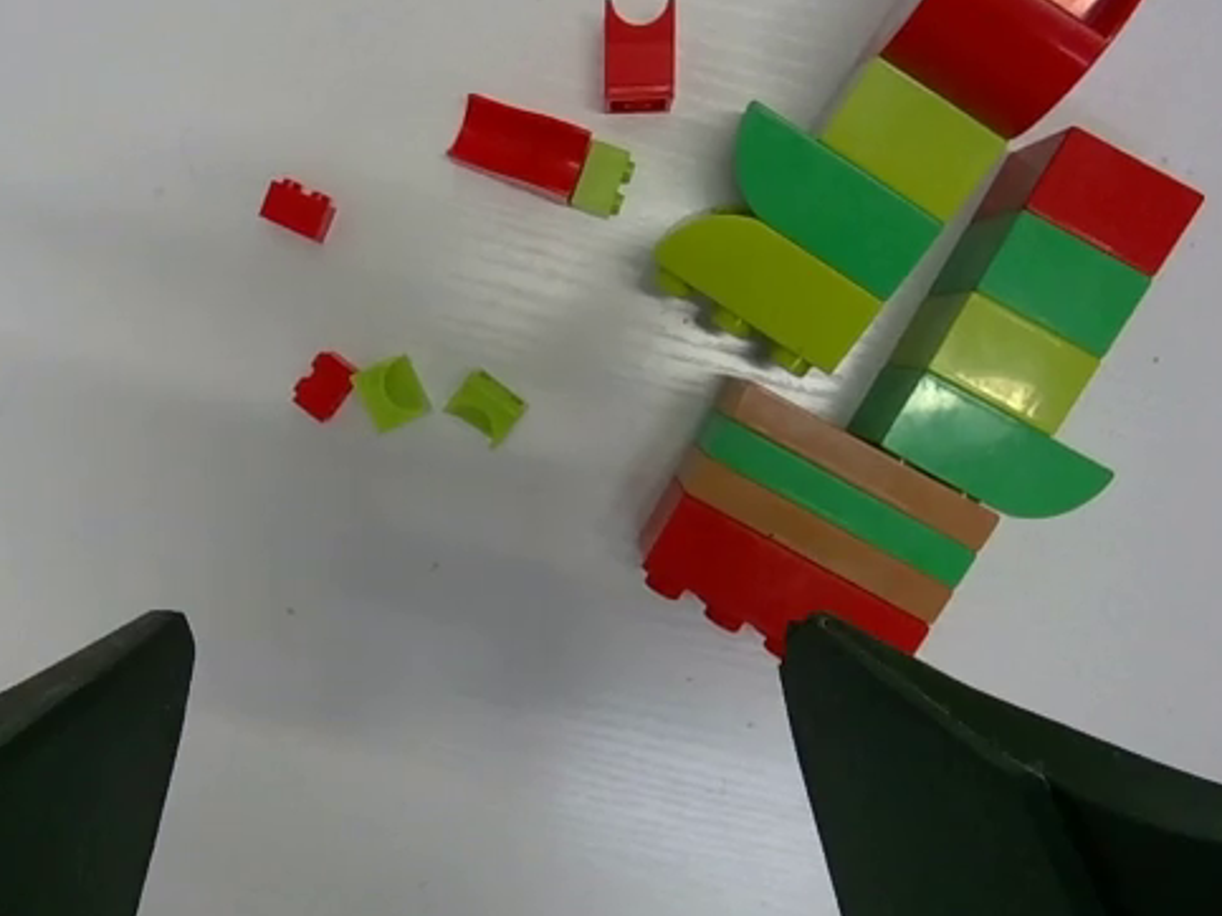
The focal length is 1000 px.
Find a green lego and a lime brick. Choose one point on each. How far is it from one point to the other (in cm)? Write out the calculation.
Green lego: pixel (1020, 261), depth ≈ 20.8 cm
Lime brick: pixel (891, 125), depth ≈ 19.9 cm
Difference across the image ≈ 4.0 cm
Depth difference = 20.8 − 19.9 = 0.9 cm
Straight-line distance = √(difference across the image² + depth difference²) = √(4.0² + 0.9²) = 4.1 cm
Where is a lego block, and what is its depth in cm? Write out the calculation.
Pixel: (993, 454)
Opposite edges: (960, 487), (1001, 412)
Apparent size = √((1001 − 960)² + (487 − 412)²) = 85 px
Physical size ≈ 1.8 cm
Distance = focal length × physical size ÷ apparent size = 1000 × 1.8 ÷ 85 = 21.2 cm
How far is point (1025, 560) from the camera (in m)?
0.248
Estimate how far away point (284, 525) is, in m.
0.265
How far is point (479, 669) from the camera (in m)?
0.266
